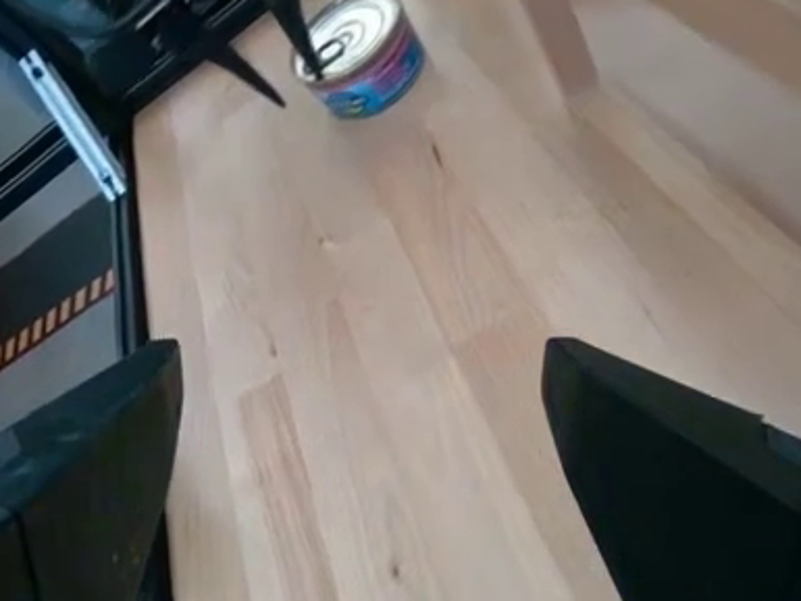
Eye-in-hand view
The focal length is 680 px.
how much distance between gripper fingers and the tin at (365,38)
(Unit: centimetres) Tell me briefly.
The fingertips are 37.7 cm from the tin at (365,38).

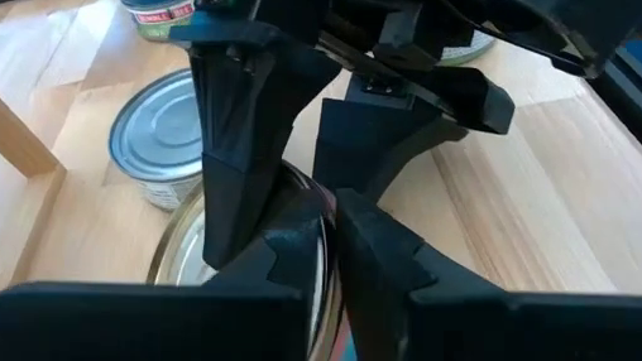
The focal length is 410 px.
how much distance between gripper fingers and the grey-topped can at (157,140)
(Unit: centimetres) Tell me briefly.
The fingertips are 12.9 cm from the grey-topped can at (157,140).

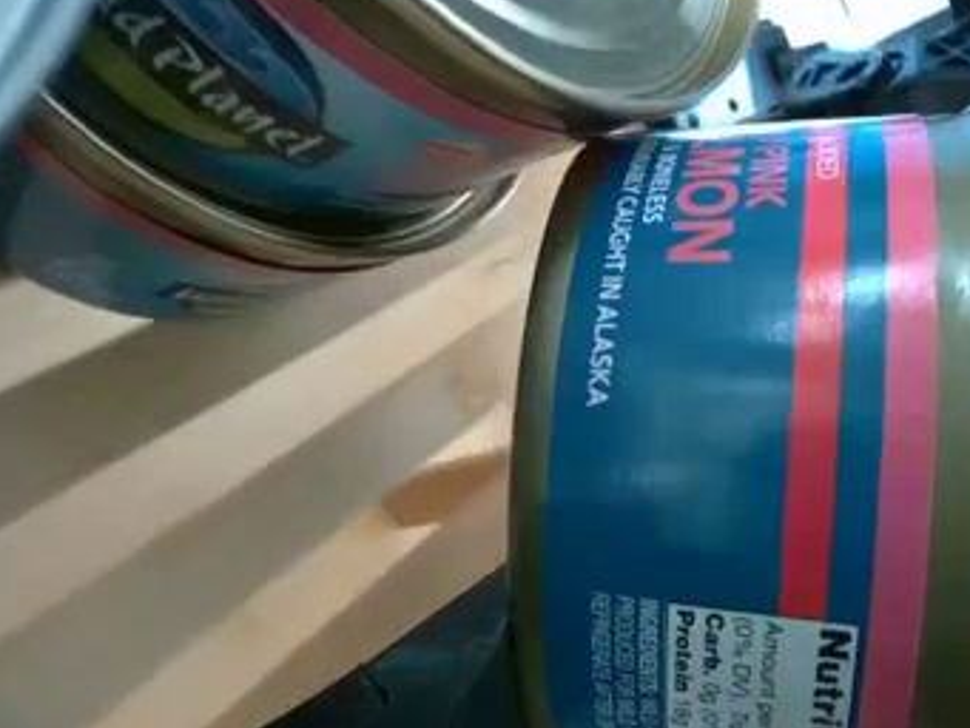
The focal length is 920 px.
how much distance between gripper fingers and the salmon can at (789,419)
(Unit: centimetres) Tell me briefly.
The fingertips are 4.5 cm from the salmon can at (789,419).

